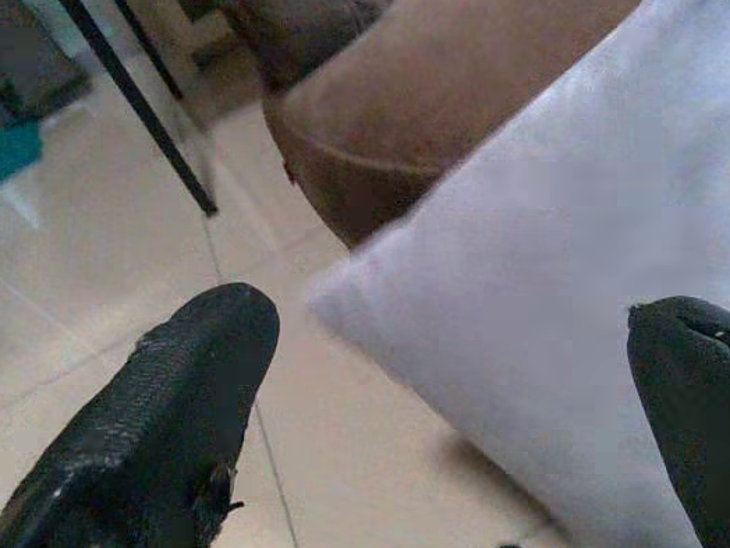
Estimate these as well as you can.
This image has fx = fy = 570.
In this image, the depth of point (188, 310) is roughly 84 millimeters.
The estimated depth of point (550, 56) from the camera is 335 millimeters.
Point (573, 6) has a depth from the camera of 345 millimeters.
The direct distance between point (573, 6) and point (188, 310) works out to 350 millimeters.
